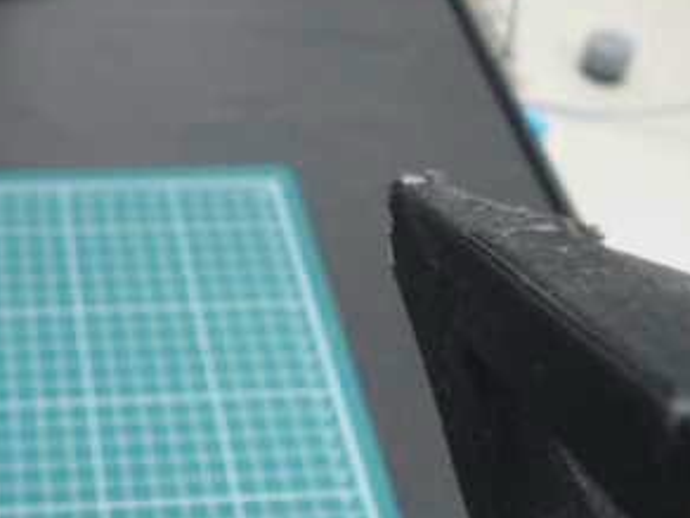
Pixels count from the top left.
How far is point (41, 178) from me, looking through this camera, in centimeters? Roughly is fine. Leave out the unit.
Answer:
68
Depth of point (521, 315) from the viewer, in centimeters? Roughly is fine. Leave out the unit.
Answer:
13
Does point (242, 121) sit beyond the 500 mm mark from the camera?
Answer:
Yes.
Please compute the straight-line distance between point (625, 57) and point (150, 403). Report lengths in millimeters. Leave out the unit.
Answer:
1721
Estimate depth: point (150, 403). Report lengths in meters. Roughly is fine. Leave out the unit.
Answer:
0.59
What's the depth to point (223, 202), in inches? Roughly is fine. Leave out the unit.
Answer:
27
